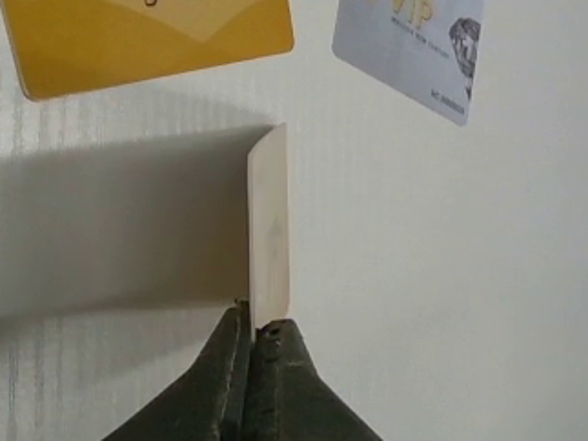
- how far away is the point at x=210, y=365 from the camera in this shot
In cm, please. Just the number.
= 11.0
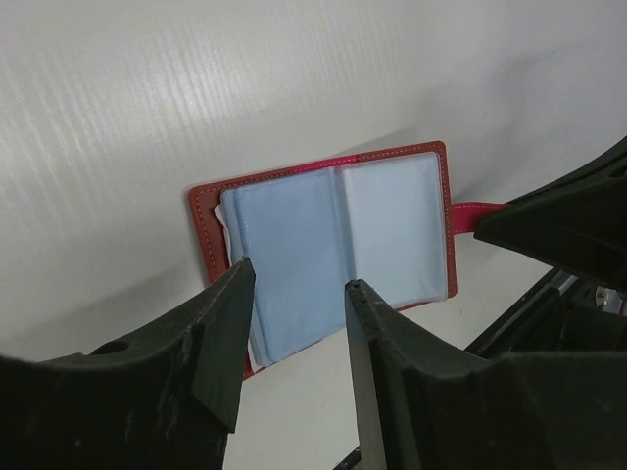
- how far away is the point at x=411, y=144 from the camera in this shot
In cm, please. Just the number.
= 26.2
